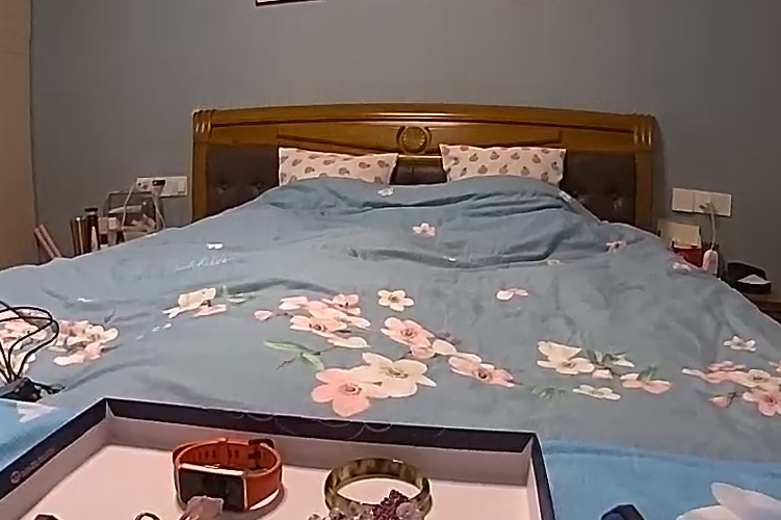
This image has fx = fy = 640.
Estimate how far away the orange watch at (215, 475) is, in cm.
36.8
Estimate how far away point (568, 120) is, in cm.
209.7
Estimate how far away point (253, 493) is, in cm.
35.2
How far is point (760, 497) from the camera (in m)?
0.33
